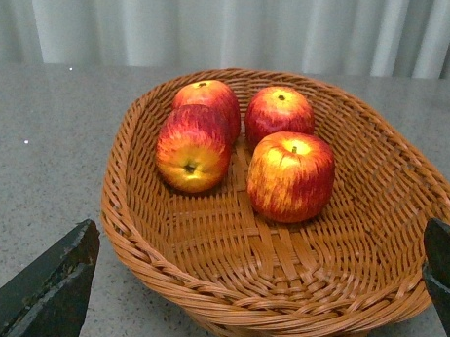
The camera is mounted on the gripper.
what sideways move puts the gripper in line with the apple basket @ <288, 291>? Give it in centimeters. 3.6 cm right.
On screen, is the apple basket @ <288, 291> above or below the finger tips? The apple basket @ <288, 291> appears below the finger tips in the picture.
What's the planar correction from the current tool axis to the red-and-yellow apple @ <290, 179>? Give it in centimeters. Move 4.2 cm right and 9.2 cm down.
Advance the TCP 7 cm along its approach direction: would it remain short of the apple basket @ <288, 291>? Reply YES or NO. YES
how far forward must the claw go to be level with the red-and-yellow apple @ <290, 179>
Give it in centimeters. 15.0 cm in the pointing direction.
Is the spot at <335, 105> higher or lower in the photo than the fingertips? The spot at <335, 105> is higher in the photo.
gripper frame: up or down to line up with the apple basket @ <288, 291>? The gripper should go down.
